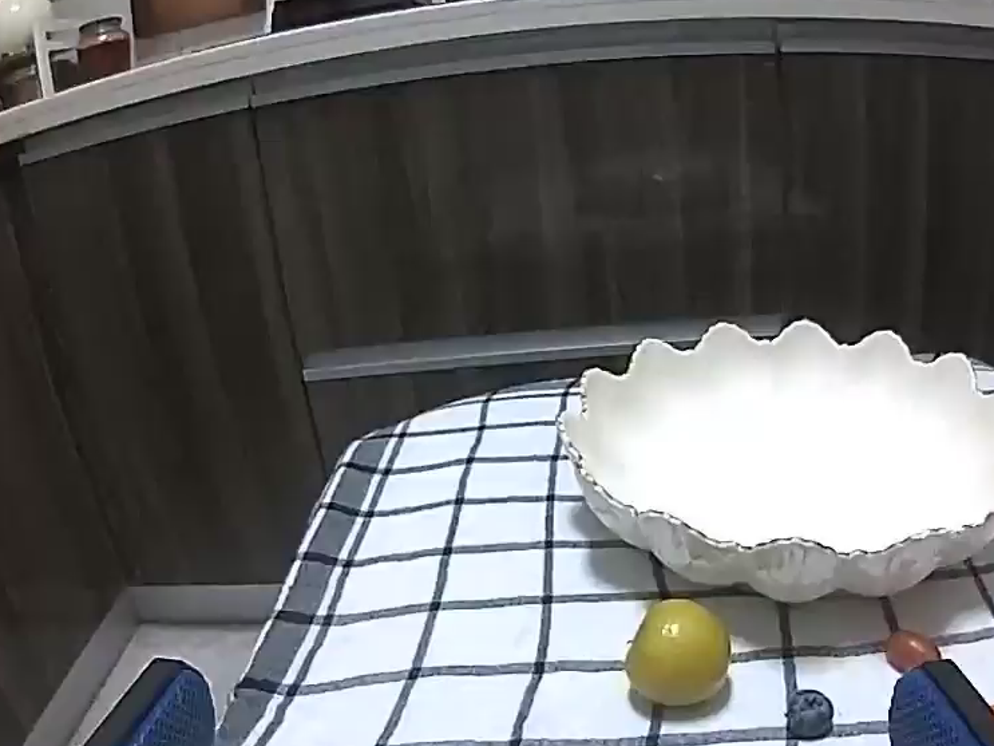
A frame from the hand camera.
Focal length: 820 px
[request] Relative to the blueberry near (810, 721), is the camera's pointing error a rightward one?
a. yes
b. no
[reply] b
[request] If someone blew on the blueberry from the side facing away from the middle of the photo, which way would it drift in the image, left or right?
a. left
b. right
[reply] a
